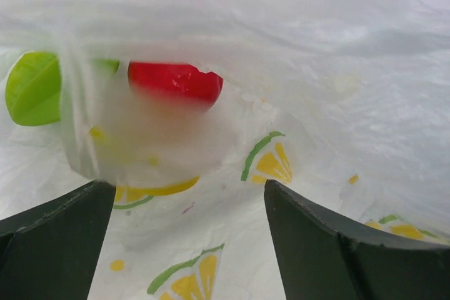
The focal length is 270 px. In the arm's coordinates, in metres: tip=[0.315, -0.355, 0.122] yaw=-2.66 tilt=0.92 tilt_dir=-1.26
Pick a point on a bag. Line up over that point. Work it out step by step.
Bag: pixel (332, 120)
Spot straight below the gripper: (168, 172)
Gap right in the image ≈ 0.175 m
Gap up in the image ≈ 0.055 m
Image right, in the arm's axes = (cos(yaw), sin(yaw)) = (cos(-2.66), sin(-2.66)) = (-0.886, -0.463)
Image up, in the arm's axes = (-sin(yaw), cos(yaw)) = (0.463, -0.886)
Move = gap right × image right + gap up × image up = 0.175 × (-0.886, -0.463) + 0.055 × (0.463, -0.886) = (-0.130, -0.130) m
Target = tip + move = (0.315, -0.355) + (-0.130, -0.130) = (0.185, -0.485) m
Length of the move = √((-0.130)² + (-0.130)²) = 0.184 m
Already lined up (within 0.02 m)? 0.184 ≥ 0.02, so no
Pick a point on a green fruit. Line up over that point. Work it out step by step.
Green fruit: pixel (34, 79)
Spot straight below the gripper: (168, 172)
Gap right in the image ≈ -0.108 m
Gap up in the image ≈ 0.076 m
Image right, in the arm's axes = (cos(yaw), sin(yaw)) = (cos(-2.66), sin(-2.66)) = (-0.886, -0.463)
Image up, in the arm's axes = (-sin(yaw), cos(yaw)) = (0.463, -0.886)
Move = gap right × image right + gap up × image up = -0.108 × (-0.886, -0.463) + 0.076 × (0.463, -0.886) = (0.131, -0.017) m
Target = tip + move = (0.315, -0.355) + (0.131, -0.017) = (0.446, -0.372) m
Length of the move = √(0.131² + (-0.017)²) = 0.132 m
Already lined up (within 0.02 m)? 0.132 ≥ 0.02, so no
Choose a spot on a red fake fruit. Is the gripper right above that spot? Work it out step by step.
Red fake fruit: pixel (174, 82)
Spot straight below the gripper: (168, 172)
Gap right in the image ≈ 0.003 m
Gap up in the image ≈ 0.081 m
Image right, in the arm's axes = (cos(yaw), sin(yaw)) = (cos(-2.66), sin(-2.66)) = (-0.886, -0.463)
Image up, in the arm's axes = (-sin(yaw), cos(yaw)) = (0.463, -0.886)
Move = gap right × image right + gap up × image up = 0.003 × (-0.886, -0.463) + 0.081 × (0.463, -0.886) = (0.035, -0.073) m
Target = tip + move = (0.315, -0.355) + (0.035, -0.073) = (0.350, -0.428) m
Length of the move = √(0.035² + (-0.073)²) = 0.081 m
Lined up (within 0.02 m)? 0.081 ≥ 0.02, so no
